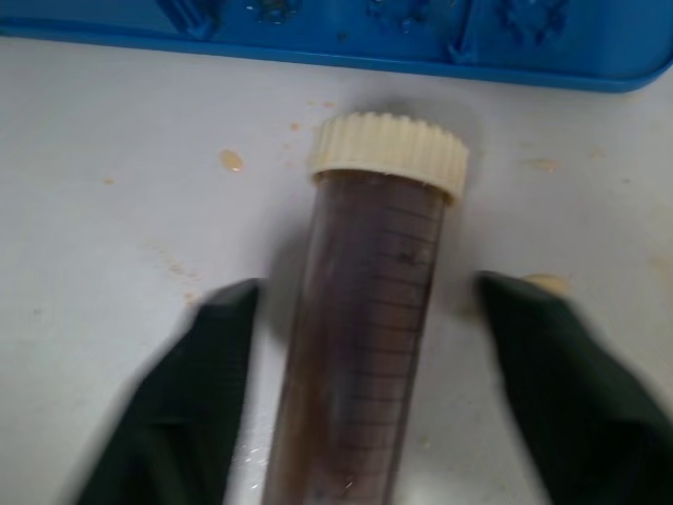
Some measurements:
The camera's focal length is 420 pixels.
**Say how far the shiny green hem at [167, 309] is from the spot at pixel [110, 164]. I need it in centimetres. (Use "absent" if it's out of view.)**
absent

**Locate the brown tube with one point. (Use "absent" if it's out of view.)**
[362, 336]

